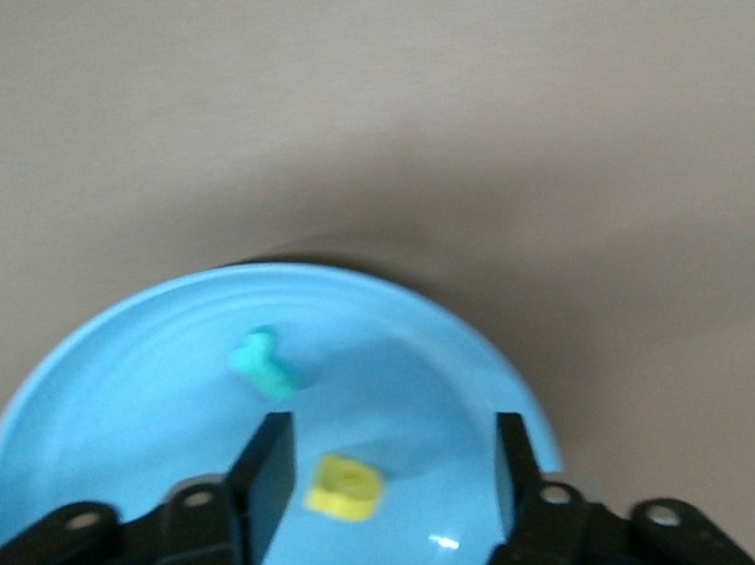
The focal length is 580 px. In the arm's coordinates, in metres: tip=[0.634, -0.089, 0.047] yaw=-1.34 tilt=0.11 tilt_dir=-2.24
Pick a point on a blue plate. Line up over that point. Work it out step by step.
Blue plate: pixel (136, 408)
Spot straight below the gripper: (391, 371)
Error right in the image: about -0.091 m
Error up in the image: about -0.010 m
Image right, in the arm's axes = (cos(yaw), sin(yaw)) = (cos(-1.34), sin(-1.34)) = (0.229, -0.973)
Image up, in the arm's axes = (-sin(yaw), cos(yaw)) = (0.973, 0.229)
Move = error right * image right + error up * image up = -0.091 * (0.229, -0.973) + (-0.010) * (0.973, 0.229) = (-0.031, 0.086) m
Target = tip + move = (0.634, -0.089) + (-0.031, 0.086) = (0.603, -0.003) m
Distance to move = sqrt((-0.031)^2 + 0.086^2) = 0.091 m
Lined up before moving (within 0.02 m)? 0.091 >= 0.02, so no
